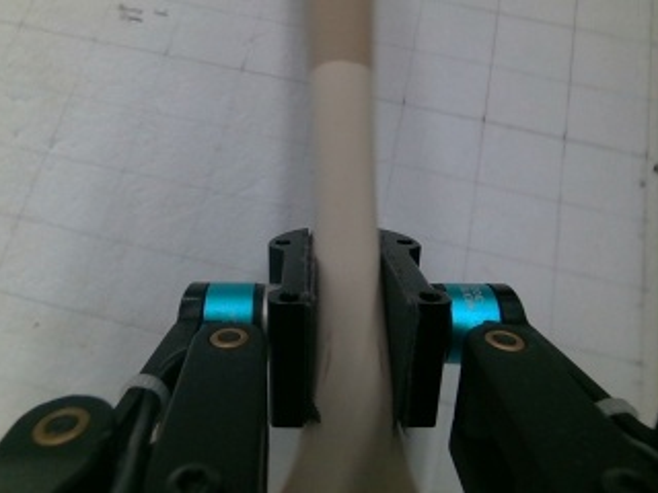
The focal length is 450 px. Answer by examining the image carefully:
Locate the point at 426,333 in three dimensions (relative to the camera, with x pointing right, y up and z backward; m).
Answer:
(0.015, -0.014, -0.072)

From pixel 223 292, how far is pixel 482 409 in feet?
0.146

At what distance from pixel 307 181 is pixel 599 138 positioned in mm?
86

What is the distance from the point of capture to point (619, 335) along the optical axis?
0.393ft

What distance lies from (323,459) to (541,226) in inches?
3.42

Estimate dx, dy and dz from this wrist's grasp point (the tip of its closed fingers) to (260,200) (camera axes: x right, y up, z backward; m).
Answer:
(-0.020, 0.020, -0.008)

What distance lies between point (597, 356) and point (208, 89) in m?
0.128

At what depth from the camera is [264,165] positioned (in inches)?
4.89

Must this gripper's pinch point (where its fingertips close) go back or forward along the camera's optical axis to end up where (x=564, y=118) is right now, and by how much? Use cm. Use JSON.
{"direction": "forward", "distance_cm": 2.2}

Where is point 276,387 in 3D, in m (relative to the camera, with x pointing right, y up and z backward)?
(-0.009, -0.024, -0.075)

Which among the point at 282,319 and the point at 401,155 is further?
the point at 401,155

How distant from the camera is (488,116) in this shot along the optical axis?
0.438 feet

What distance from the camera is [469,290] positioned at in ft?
0.260

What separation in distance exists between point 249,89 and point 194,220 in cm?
4.3

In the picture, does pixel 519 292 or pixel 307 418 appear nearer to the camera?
pixel 307 418

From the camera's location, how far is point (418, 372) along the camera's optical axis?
0.244ft

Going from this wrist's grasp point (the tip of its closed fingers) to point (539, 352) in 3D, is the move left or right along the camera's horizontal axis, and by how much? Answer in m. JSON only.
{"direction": "right", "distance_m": 0.030}

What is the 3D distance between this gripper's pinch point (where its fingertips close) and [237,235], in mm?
28

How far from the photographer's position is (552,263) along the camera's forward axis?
12.3cm

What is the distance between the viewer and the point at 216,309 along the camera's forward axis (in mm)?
75

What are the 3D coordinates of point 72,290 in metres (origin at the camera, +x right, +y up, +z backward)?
(-0.067, -0.011, -0.111)

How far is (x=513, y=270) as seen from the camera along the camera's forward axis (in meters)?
0.122

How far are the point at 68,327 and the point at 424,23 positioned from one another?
0.135 m

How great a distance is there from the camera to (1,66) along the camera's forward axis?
126 millimetres
